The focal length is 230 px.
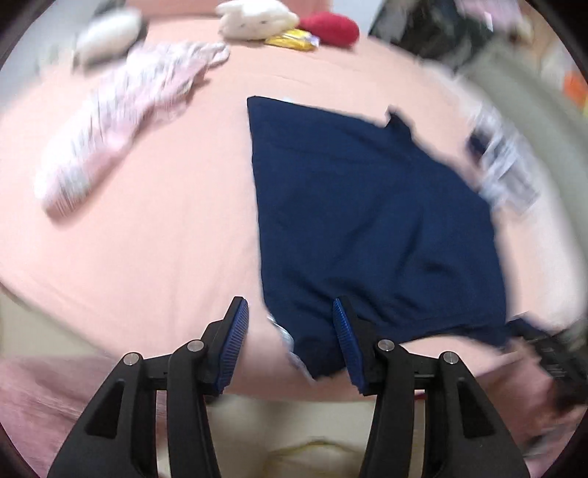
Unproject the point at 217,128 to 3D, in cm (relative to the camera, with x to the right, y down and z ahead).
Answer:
(-7.7, -12.2, 21.3)

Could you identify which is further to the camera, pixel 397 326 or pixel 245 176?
pixel 245 176

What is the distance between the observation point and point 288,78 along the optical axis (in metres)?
0.303

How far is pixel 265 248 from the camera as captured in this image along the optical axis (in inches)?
6.42

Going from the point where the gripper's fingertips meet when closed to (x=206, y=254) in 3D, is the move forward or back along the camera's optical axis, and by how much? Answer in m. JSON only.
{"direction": "forward", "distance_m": 0.024}

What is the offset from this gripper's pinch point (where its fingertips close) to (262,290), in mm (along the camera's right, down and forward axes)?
(-18, -3, 21)

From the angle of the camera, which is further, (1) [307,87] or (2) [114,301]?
(1) [307,87]

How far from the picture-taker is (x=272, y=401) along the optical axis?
12.3cm

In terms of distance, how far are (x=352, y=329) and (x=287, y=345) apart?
0.069 m

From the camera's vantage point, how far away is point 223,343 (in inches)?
3.19

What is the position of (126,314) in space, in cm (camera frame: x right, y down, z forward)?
(-11.3, 5.0, 12.3)

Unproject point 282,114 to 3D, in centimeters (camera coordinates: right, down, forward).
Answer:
(-0.8, -14.5, 22.8)

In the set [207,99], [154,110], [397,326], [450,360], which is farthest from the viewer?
[207,99]

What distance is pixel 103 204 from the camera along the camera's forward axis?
5.79 inches

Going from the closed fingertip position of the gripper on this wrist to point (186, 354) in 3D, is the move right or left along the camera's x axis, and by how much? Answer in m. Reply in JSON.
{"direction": "left", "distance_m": 0.036}

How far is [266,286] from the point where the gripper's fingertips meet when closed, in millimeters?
27

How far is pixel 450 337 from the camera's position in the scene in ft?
0.555

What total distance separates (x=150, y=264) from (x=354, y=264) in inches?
5.96

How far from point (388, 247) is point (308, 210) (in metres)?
0.075

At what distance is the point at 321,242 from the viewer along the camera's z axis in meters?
0.173

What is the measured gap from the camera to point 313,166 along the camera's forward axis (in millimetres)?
204

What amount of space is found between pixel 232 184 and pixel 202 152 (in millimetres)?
52

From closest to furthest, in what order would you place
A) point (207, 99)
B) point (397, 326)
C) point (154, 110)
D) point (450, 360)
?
point (450, 360), point (397, 326), point (154, 110), point (207, 99)

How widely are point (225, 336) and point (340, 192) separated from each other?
0.514 ft

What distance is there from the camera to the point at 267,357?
13.6 centimetres

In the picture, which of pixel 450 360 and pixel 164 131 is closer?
pixel 450 360

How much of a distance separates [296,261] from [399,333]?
10.0cm
